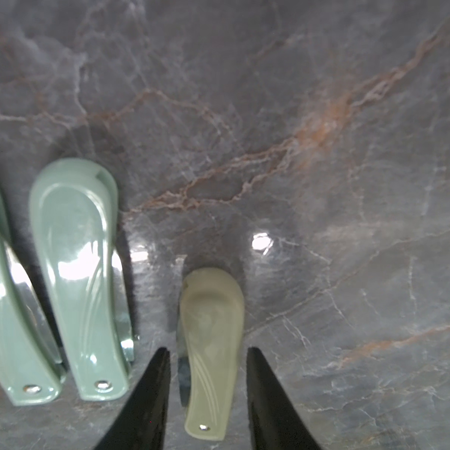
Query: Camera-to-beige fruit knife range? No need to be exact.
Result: About 9 cm
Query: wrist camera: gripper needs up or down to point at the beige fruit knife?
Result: Up
